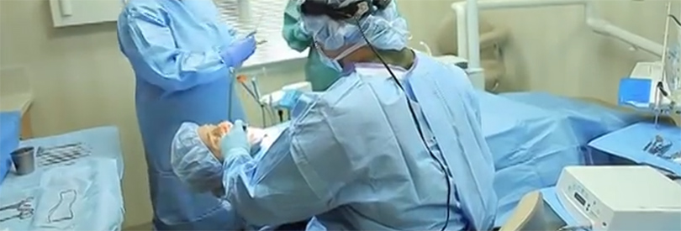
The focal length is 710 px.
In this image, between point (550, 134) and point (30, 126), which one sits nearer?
point (550, 134)

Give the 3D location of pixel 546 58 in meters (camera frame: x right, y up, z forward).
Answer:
(0.87, 0.24, 3.02)

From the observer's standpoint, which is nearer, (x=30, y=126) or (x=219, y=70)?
(x=219, y=70)

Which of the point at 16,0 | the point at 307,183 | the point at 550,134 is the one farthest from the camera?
the point at 16,0

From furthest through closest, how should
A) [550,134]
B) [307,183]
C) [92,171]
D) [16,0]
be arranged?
[16,0]
[550,134]
[92,171]
[307,183]

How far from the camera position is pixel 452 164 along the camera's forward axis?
4.98 feet

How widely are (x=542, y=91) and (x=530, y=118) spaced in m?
0.83

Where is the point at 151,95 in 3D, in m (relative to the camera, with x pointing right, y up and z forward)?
(-0.64, 0.07, 2.39)

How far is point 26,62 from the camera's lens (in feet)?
9.33

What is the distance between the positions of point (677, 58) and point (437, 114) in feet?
2.62

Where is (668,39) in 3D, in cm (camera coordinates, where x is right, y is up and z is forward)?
(98, 22, 211)

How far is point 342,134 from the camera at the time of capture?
4.54 feet

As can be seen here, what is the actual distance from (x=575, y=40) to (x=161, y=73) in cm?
162

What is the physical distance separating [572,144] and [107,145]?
4.73 feet

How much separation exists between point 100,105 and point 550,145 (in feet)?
6.02

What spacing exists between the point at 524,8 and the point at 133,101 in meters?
1.70

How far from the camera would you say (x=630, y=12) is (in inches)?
99.0

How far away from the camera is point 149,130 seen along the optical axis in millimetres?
2424

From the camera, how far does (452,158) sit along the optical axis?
1.52 m

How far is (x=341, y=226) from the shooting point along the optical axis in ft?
5.03

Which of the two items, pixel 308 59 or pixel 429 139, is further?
pixel 308 59

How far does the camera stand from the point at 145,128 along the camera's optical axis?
244 cm

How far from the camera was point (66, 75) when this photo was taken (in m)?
2.89
